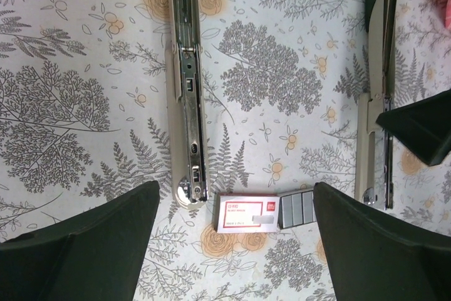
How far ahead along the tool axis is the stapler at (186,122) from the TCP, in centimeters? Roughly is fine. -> 9 centimeters.
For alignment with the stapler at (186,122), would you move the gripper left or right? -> Left.
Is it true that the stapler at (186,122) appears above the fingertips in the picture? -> Yes.
